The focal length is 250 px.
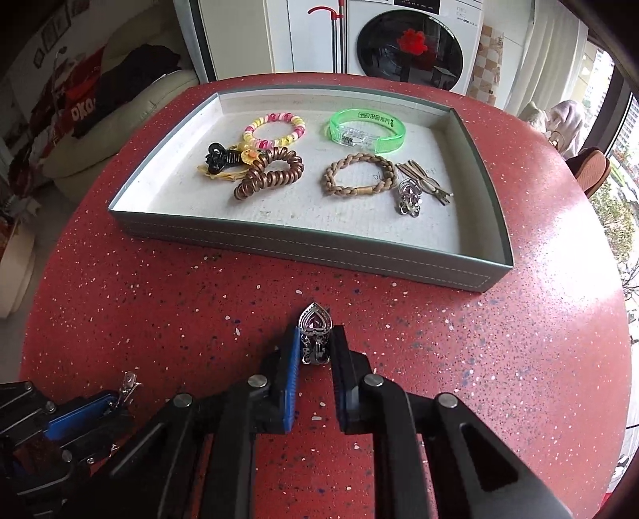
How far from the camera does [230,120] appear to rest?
24.5 cm

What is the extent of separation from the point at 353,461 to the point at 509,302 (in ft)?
0.469

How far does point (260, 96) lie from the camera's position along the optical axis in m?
0.233

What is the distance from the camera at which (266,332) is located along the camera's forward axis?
132 mm

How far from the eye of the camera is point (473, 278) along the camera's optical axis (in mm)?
120

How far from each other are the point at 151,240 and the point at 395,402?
199mm

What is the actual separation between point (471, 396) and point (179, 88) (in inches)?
44.68

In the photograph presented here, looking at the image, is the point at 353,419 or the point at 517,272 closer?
the point at 353,419

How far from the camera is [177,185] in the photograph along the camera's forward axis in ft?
0.635

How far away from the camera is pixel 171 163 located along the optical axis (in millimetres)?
203

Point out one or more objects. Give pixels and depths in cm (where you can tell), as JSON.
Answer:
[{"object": "brown coil tie", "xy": [269, 174]}, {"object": "round red speckled table", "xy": [519, 339], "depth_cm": 11.8}, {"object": "grey tray", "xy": [279, 239], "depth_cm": 13.0}, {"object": "green bangle", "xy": [369, 129]}, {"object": "braided bracelet", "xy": [358, 175]}, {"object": "silver heart-shaped clip", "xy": [316, 321], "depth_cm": 12.9}]

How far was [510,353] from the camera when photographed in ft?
0.376

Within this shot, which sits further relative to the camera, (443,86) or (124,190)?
(443,86)

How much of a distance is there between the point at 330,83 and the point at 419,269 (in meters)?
0.343

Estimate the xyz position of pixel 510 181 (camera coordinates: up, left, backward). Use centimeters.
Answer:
(9.9, -21.3, -18.7)

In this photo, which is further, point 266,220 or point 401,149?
point 401,149

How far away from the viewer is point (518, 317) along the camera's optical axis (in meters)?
0.125

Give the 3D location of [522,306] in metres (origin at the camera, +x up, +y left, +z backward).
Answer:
(-0.024, -0.151, -0.128)
